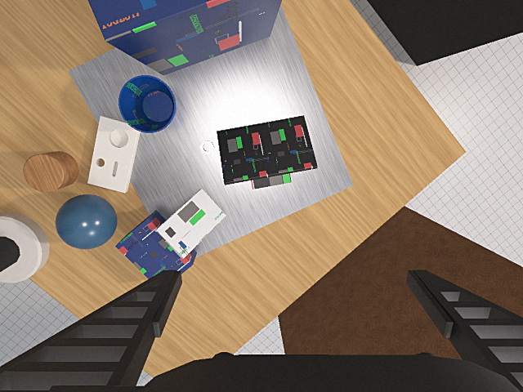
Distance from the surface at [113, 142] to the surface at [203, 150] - 0.113 m
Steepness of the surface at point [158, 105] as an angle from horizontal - 0°
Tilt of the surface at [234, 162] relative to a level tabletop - 35°
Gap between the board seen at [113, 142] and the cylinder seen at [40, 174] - 0.016 m
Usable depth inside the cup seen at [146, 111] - 0.047 m
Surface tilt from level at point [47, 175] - 0°
